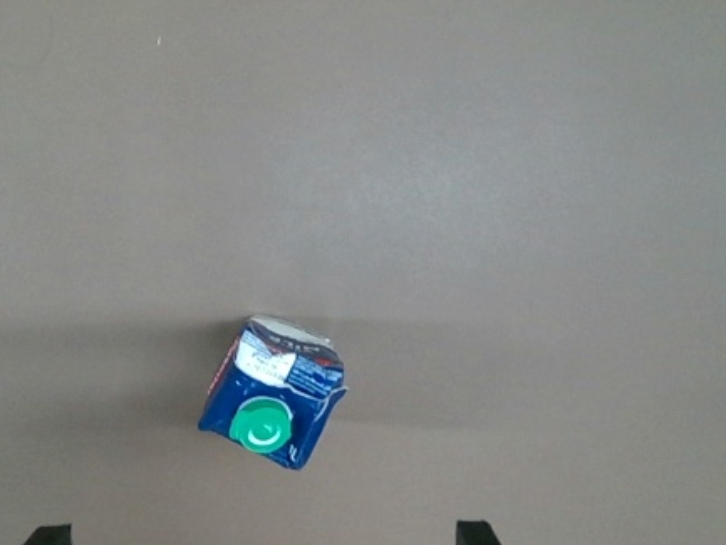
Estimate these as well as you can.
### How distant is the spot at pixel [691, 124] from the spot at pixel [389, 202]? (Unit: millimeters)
269 millimeters

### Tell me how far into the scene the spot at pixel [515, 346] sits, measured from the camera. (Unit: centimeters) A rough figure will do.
58 centimeters

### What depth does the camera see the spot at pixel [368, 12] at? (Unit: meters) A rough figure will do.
0.56 meters

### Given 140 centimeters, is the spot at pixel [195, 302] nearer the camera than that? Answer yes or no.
yes

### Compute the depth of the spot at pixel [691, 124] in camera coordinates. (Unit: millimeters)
587 millimeters

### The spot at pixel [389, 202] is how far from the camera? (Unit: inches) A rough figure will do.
22 inches

